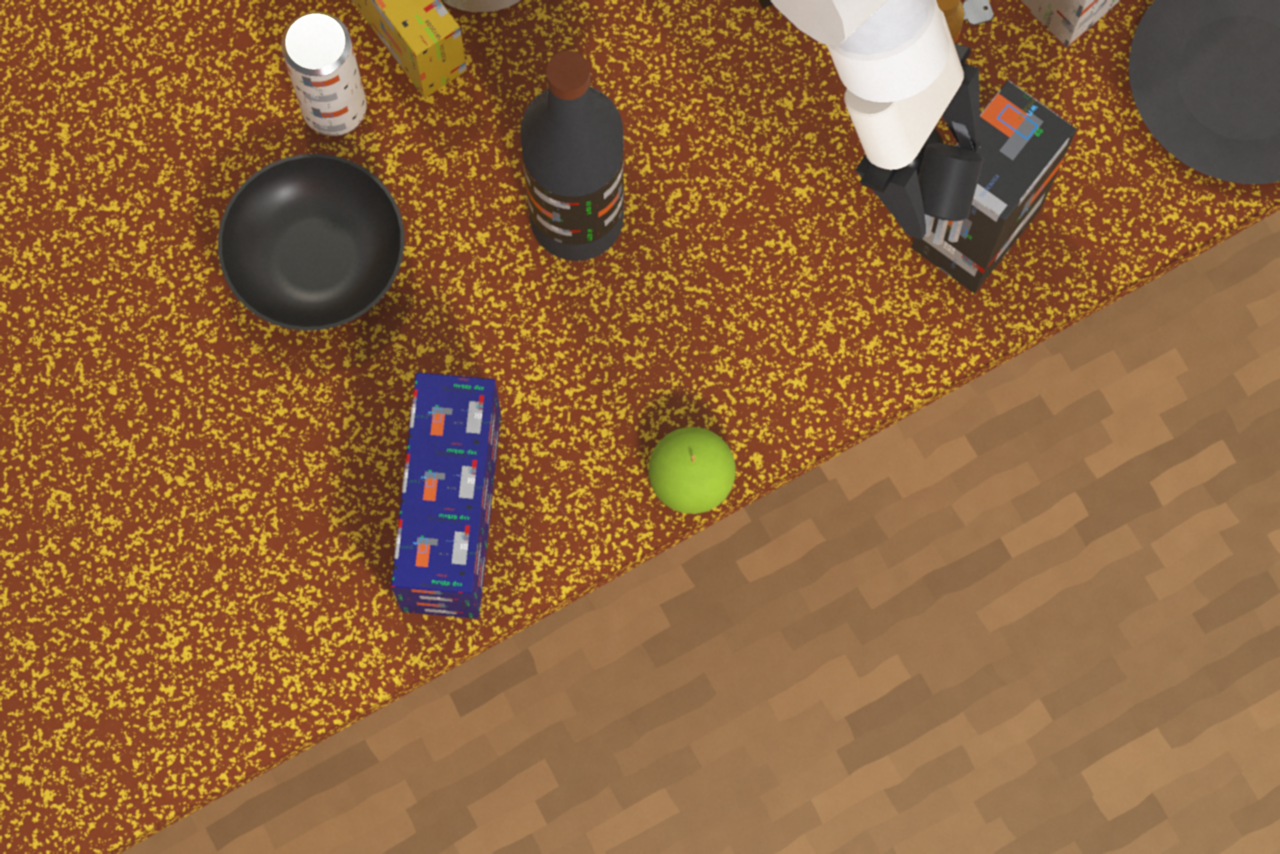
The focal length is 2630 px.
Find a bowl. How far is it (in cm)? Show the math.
Position in the image: (311, 242)
Edges: (218, 242), (403, 242)
Size in pixels = 403 − 218 = 185 px
Real size ≈ 14.6 cm
Distance from the camera = focal length × real size / size in pixels = 2630 × 14.6 / 185 = 207.6 cm
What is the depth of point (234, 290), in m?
2.061
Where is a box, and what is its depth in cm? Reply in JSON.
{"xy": [1004, 185], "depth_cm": 193.5}
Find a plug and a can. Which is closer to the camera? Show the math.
Plug: at (948, 187), depth ≈ 172.1 cm
Can: at (324, 73), depth ≈ 200.6 cm
Comparison: 172.1 < 200.6
Answer: plug
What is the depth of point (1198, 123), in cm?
213.2
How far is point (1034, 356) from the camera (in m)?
2.823
